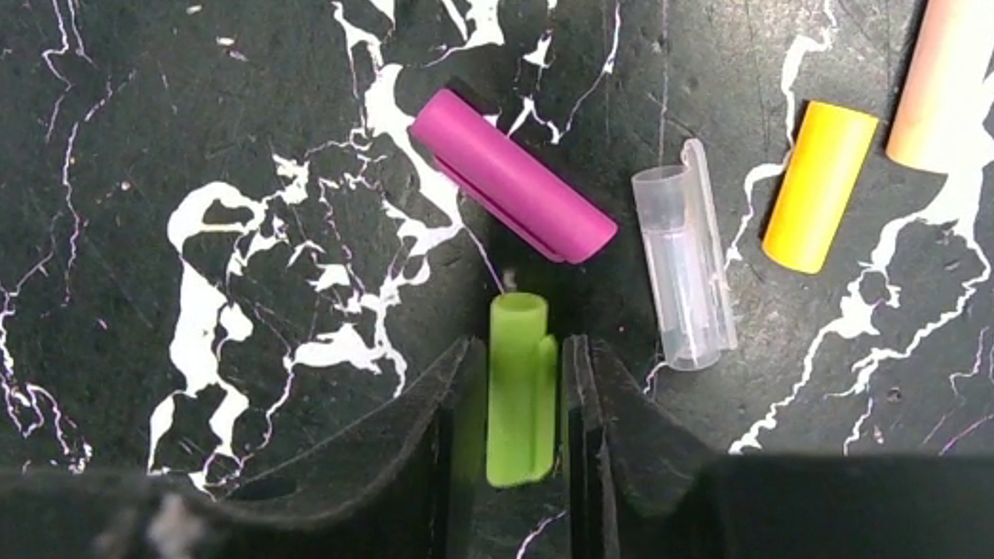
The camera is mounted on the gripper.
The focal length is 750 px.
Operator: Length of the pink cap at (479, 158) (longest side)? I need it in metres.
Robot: 0.04 m
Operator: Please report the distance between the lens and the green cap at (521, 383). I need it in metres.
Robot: 0.15 m
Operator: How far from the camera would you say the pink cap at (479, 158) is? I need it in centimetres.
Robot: 14 cm
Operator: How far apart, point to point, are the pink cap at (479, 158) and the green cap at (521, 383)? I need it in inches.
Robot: 2 in
